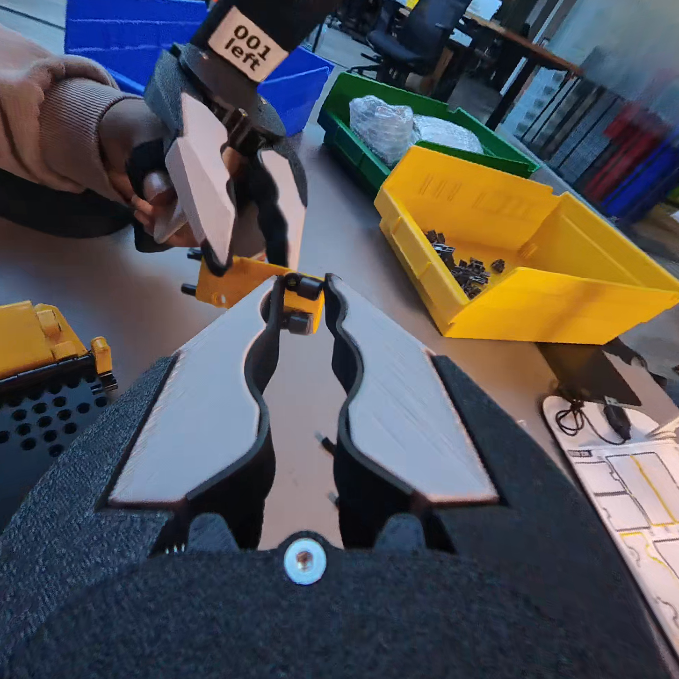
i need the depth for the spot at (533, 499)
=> 6.8 centimeters or so.
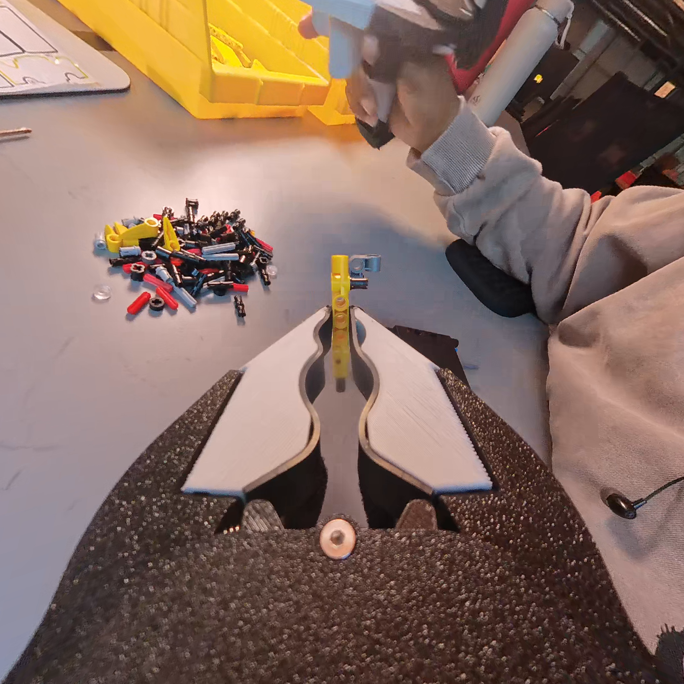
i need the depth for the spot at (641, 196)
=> 33.5 centimeters or so.
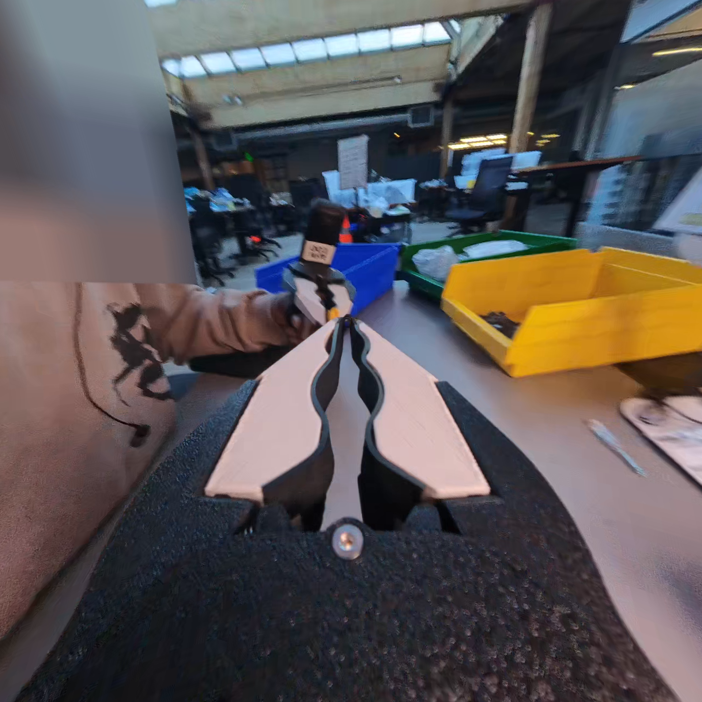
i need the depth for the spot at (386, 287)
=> 71.4 centimeters or so.
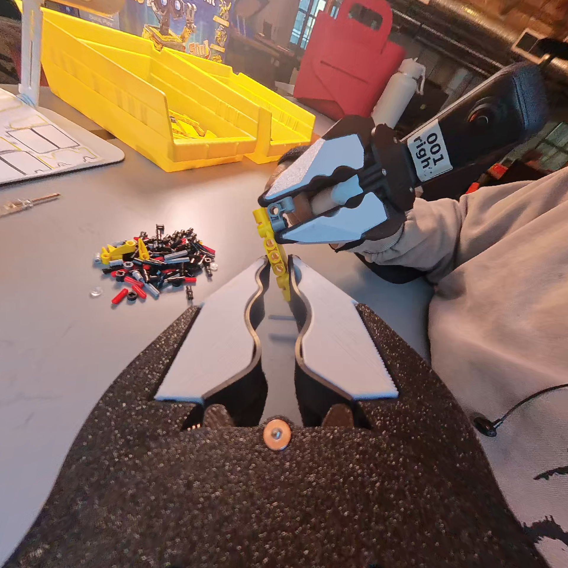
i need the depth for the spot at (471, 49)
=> 455.1 centimeters or so.
